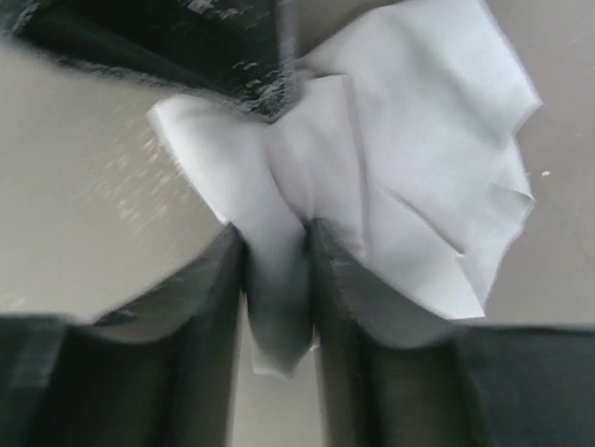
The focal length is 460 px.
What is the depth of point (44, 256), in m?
0.155
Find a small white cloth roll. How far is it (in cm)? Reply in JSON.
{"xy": [396, 148], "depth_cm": 14.8}
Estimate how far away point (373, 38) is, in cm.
14.3
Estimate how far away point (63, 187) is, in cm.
15.2
